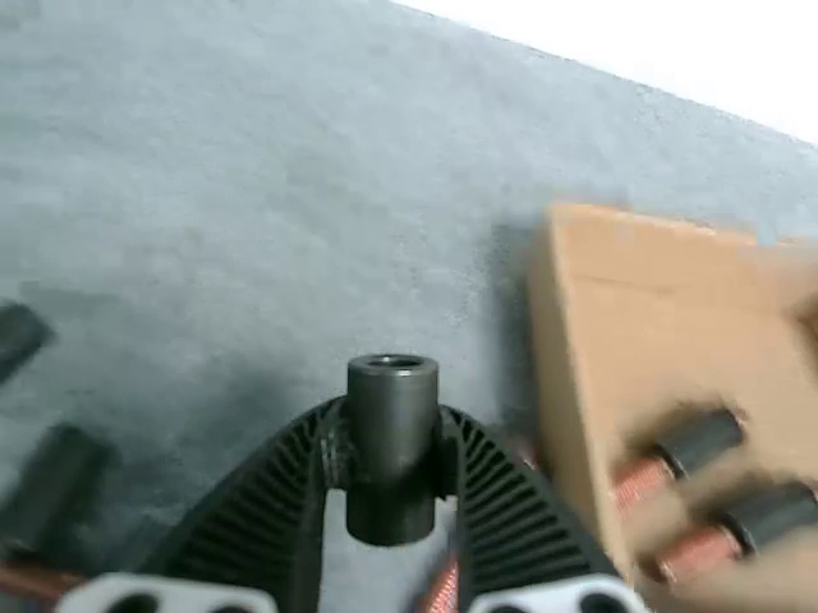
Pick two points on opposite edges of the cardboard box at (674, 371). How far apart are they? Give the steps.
Real span: about 12.4 cm
Edge pixels: (674, 220), (674, 539)
Span in the image = 539 - 220 = 319 px
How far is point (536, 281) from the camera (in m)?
0.233
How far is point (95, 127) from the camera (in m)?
0.257
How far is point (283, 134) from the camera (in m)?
0.282
